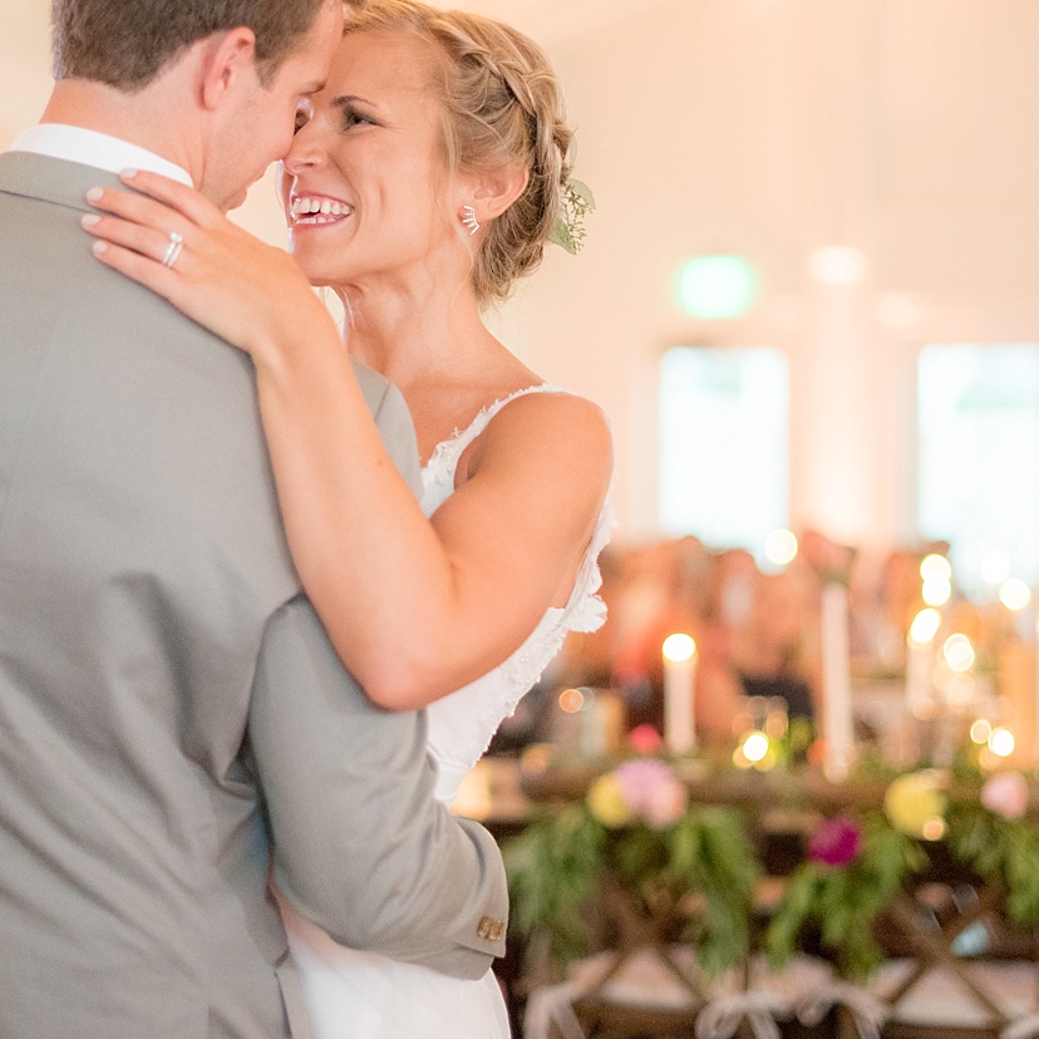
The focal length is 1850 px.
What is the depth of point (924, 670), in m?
4.867
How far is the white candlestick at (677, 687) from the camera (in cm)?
465.2
